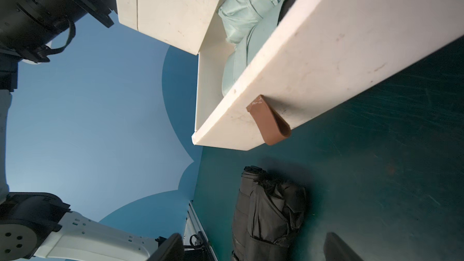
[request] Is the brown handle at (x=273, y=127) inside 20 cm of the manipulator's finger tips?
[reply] Yes.
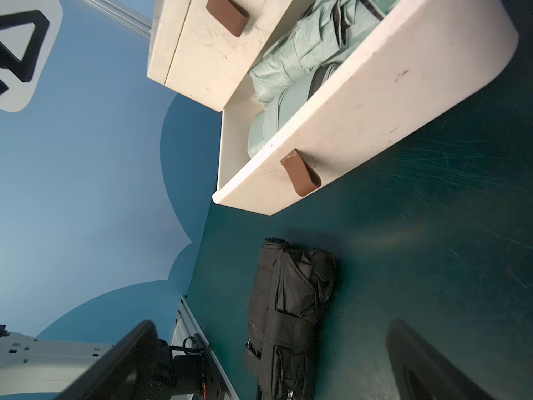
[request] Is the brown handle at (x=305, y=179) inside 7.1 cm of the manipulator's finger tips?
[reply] No.
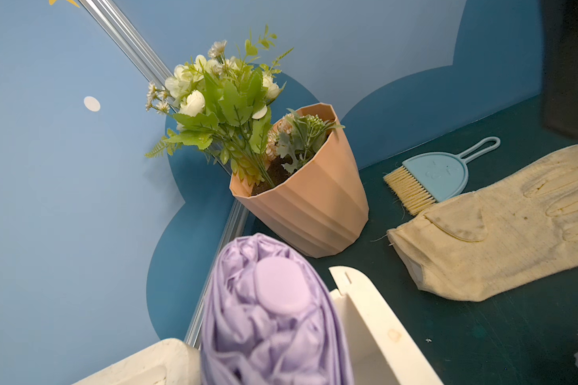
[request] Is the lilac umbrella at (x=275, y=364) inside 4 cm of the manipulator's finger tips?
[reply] Yes.
